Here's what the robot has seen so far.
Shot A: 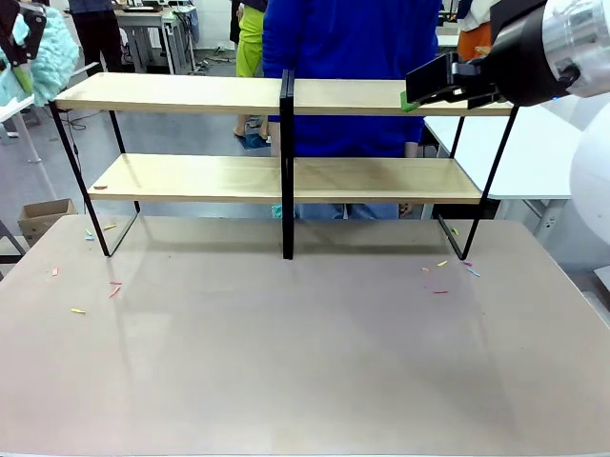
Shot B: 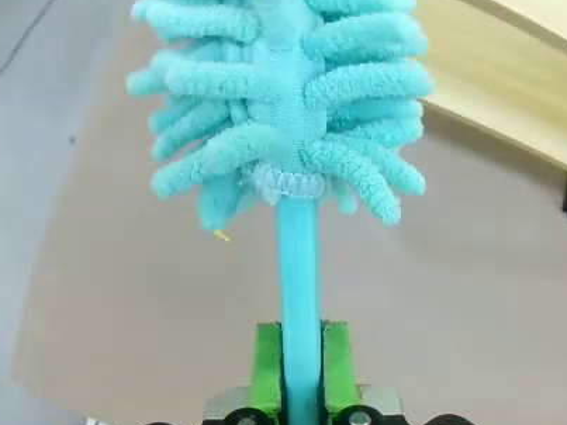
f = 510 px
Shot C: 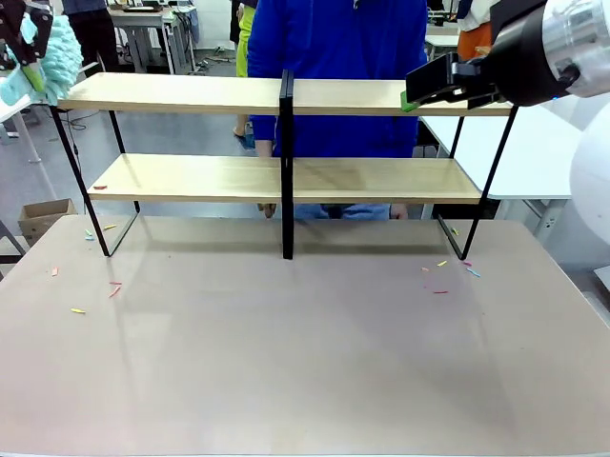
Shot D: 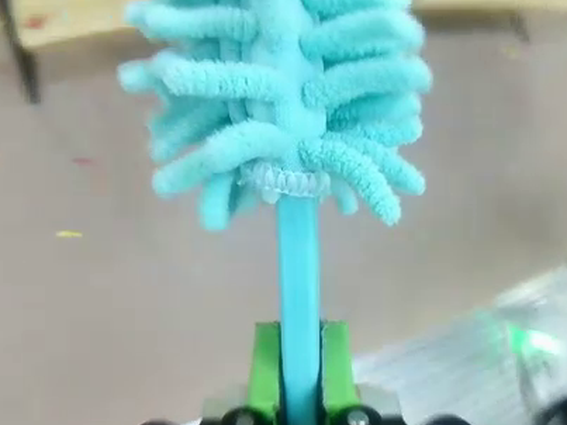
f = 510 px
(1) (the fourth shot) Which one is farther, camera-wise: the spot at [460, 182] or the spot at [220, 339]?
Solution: the spot at [460, 182]
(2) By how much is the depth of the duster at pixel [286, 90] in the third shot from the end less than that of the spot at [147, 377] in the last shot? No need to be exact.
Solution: 48 centimetres
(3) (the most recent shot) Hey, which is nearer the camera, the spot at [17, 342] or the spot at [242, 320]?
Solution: the spot at [17, 342]
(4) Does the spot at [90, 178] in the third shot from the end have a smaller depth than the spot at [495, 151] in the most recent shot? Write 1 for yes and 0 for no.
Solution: 1
